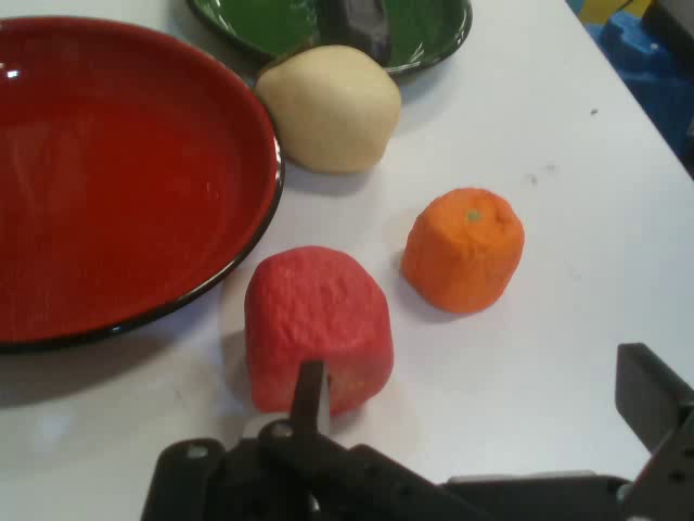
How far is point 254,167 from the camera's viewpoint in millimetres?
374

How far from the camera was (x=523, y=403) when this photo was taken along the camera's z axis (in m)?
0.334

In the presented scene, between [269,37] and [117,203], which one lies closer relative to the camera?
[117,203]

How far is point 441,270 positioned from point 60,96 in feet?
0.829

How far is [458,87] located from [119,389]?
0.336 metres

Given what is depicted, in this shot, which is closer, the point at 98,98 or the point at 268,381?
the point at 268,381

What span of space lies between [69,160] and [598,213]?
33.0cm

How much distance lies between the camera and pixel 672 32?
3.322 feet

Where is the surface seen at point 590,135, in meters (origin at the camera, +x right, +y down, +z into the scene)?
(0.180, -0.093, 0.491)

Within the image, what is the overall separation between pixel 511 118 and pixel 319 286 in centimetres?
27.3

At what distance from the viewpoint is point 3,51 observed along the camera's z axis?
0.388 metres

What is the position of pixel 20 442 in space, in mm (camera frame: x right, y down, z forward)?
(-137, 76, 277)

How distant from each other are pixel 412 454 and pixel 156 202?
7.64 inches

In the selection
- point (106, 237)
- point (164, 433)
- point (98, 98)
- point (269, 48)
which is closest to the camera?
point (164, 433)

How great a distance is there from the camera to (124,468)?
0.278 metres

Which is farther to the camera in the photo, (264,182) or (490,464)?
(264,182)

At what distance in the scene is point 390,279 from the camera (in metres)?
0.371

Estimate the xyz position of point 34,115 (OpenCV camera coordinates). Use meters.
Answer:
(-0.184, -0.085, 0.389)

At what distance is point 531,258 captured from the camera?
15.75 inches

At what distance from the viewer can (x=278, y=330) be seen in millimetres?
263

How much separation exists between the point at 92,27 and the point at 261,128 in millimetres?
127

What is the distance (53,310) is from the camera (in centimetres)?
30.9

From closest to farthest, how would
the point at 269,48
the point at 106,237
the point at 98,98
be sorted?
the point at 106,237 → the point at 98,98 → the point at 269,48
